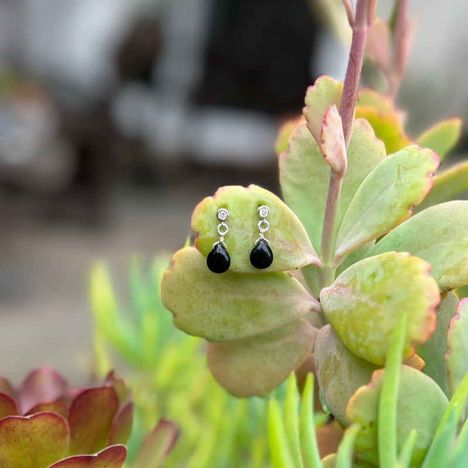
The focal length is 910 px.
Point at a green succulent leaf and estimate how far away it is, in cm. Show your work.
Position in the image: (230, 299)
Endpoints: (162, 290), (316, 306)
Size in the image = sqrt((316 - 162)^2 + (306 - 290)^2) = 155 px
Actual size: about 5.6 cm
Depth = focal length * actual size / size in the image = 910 * 5.6 / 155 = 32.9 cm
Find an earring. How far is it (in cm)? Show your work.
Position in the image: (219, 247)
Endpoints: (217, 272), (223, 208)
Size in the image = sqrt((223 - 217)^2 + (272 - 208)^2) = 64 px
Actual size: about 2.2 cm
Depth = focal length * actual size / size in the image = 910 * 2.2 / 64 = 31.3 cm
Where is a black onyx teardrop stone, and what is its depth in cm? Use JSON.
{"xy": [261, 255], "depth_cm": 30.6}
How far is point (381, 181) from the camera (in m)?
0.316
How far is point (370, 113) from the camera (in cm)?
36.9
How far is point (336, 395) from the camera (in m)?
0.306
